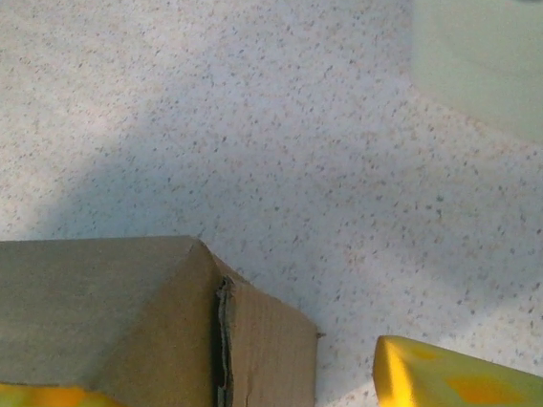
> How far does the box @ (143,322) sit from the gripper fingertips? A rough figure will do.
I estimate 3 cm.
